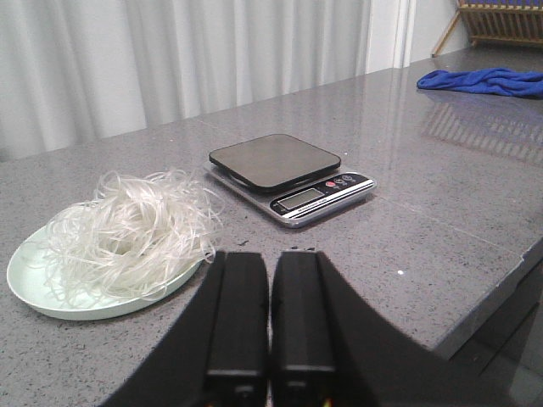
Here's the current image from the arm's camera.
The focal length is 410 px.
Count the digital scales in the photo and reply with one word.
One
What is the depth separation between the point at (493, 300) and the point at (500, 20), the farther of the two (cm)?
97.2
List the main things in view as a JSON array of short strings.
["pale green plate", "tangle of thin white strands", "digital scale", "blue cloth", "speckled grey countertop", "black gripper", "wooden object"]
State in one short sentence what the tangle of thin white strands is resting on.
The white strands are resting on a pale green plate.
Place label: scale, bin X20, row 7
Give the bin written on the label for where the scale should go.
Bin X20
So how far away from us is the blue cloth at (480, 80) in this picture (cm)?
95.6
